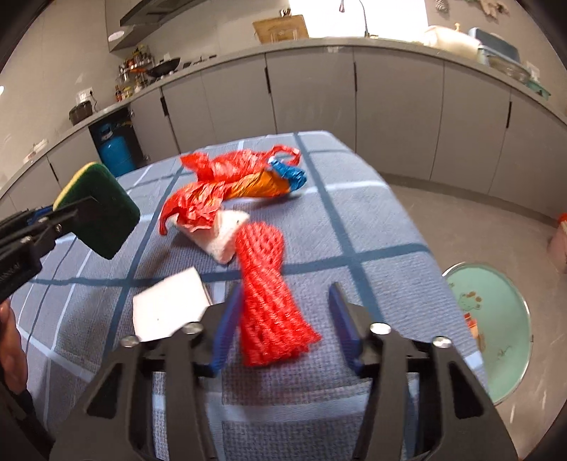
What's the distance from my viewpoint to pixel (258,105)? Tell me briefly. The image puts pixel (258,105) at a depth of 102.7 cm.
How far back from the lens is pixel (290,162)? Tell me briefly. The distance from the camera to pixel (290,162) is 27.1 cm.
Tell which is farther away: pixel (330,81) or pixel (253,158). Answer in a sentence. Depth comparison of pixel (330,81) and pixel (253,158): the farther is pixel (330,81).
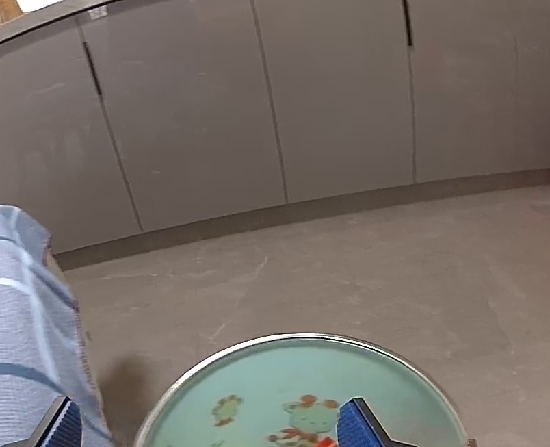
What's the distance from my viewpoint to pixel (174,199)? Tell me briefly. The image puts pixel (174,199) at a depth of 115.7 cm.
How far back from the lens is pixel (286,315)? Tell me briefly. The distance from the camera to pixel (286,315) is 93.4 cm.
Tell which is farther away: pixel (356,432) or pixel (423,261). Answer in a sentence. Depth comparison of pixel (356,432) and pixel (423,261): the farther is pixel (423,261).
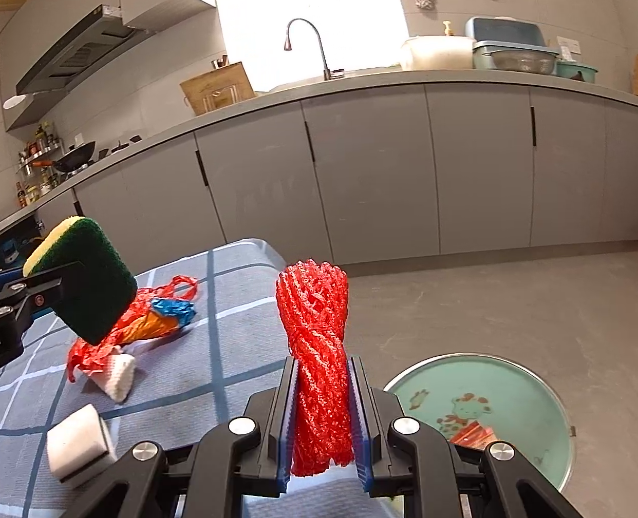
What's the distance from my viewpoint to pixel (217,494)? Tell me briefly. The image puts pixel (217,494) at a depth of 4.7 cm.
How far back from the lens is pixel (399,430)? Tell me briefly. The distance from the camera to pixel (399,430) is 7.0 cm.
Tell which is farther away: pixel (126,211) or pixel (543,228). Answer in a sentence. Depth comparison of pixel (126,211) and pixel (543,228): the farther is pixel (126,211).
